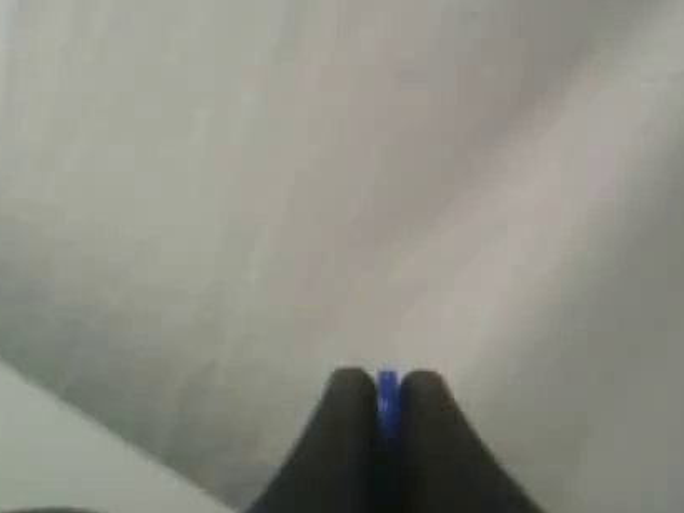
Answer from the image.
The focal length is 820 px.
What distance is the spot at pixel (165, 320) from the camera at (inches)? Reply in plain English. The spot at pixel (165, 320) sits 30.7 in from the camera.
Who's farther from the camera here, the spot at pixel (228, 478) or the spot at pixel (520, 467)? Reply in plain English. As for the spot at pixel (228, 478) and the spot at pixel (520, 467), the farther away is the spot at pixel (228, 478).
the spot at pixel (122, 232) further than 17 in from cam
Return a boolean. true
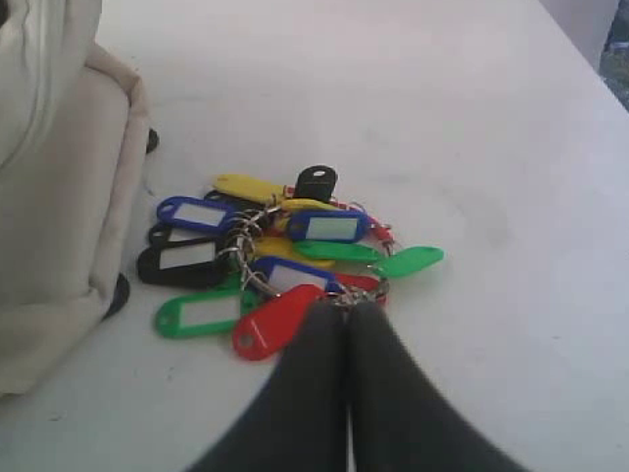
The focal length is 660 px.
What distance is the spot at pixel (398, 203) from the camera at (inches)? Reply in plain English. The spot at pixel (398, 203) sits 16.1 in from the camera.
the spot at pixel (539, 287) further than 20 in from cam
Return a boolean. false
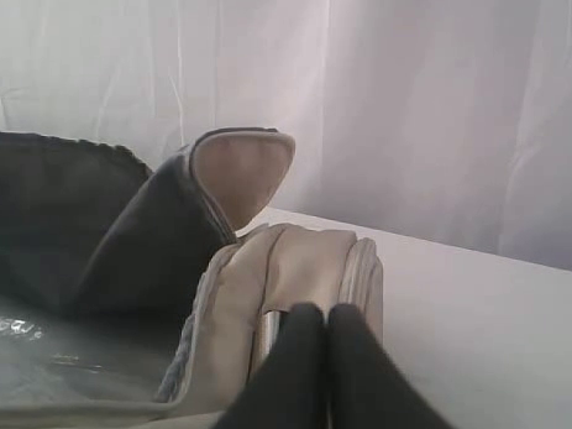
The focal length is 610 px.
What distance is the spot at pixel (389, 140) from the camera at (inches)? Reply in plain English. The spot at pixel (389, 140) sits 31.2 in from the camera.
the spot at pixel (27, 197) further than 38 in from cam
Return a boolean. false
